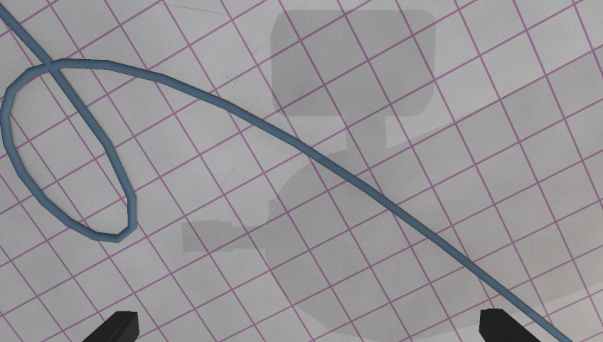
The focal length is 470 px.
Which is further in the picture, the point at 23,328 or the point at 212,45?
the point at 23,328

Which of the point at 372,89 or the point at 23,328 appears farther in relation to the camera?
the point at 23,328

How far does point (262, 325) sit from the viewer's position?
0.206 meters

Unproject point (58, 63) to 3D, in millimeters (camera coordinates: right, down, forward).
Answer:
(-92, -41, 177)

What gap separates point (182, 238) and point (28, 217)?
0.213 feet

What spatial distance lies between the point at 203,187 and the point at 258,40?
0.062 metres

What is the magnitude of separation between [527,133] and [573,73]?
0.090ft

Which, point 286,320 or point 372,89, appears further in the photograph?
point 286,320

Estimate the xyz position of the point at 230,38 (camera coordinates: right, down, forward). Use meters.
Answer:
(-0.027, -0.051, 0.178)

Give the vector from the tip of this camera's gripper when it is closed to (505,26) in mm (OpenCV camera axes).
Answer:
(75, -91, 60)

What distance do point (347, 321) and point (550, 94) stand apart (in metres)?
0.125

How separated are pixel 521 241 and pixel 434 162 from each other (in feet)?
0.167

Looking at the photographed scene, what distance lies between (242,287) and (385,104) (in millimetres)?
98

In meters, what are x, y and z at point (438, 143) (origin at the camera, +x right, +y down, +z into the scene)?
(0.055, -0.011, 0.186)

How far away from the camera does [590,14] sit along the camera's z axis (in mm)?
175

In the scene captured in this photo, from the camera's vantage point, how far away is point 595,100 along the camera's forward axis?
18.2cm

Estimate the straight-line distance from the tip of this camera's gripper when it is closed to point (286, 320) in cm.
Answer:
9.4

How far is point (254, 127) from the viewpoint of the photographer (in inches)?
7.32

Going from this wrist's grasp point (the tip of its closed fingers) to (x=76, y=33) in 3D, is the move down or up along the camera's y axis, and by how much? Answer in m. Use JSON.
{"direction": "up", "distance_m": 0.090}

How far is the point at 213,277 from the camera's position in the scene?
0.659ft

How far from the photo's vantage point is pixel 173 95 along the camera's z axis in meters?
0.183

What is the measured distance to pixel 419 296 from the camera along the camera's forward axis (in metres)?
0.202

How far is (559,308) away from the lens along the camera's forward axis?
0.202m

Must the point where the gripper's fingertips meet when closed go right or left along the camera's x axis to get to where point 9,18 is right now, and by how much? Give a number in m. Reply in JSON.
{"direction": "left", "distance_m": 0.110}

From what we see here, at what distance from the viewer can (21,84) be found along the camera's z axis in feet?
0.590
